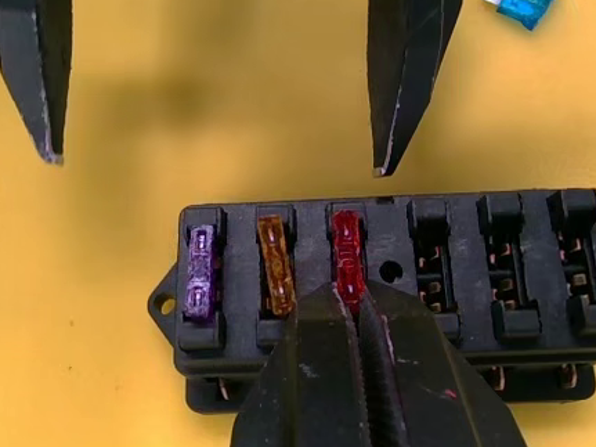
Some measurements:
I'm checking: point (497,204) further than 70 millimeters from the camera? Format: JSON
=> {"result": true}
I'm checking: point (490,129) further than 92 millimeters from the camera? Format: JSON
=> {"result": true}
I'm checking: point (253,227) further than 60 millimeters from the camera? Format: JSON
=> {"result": true}
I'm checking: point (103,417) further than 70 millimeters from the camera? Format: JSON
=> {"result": true}
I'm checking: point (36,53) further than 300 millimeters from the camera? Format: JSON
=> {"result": false}
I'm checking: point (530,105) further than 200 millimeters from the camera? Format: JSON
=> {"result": false}
